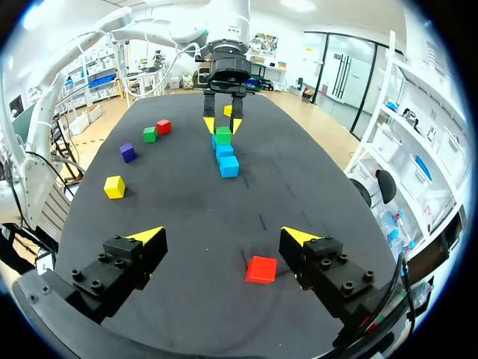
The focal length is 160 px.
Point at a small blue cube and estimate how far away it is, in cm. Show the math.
Pixel: (228, 164)
Edge pixels: (229, 156), (229, 177)
Apparent size = 177 - 156 = 21 px
Physical size: about 4.0 cm
Depth = focal length * physical size / apparent size = 160 * 4.0 / 21 = 30.5 cm
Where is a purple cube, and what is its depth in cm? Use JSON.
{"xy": [127, 149], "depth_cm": 29.7}
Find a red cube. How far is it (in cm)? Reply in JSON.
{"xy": [261, 268], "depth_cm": 16.0}
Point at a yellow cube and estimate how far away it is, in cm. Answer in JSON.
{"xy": [115, 187], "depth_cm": 22.1}
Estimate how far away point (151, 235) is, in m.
0.083
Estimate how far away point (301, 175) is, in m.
0.334
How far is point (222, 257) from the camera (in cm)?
19.5
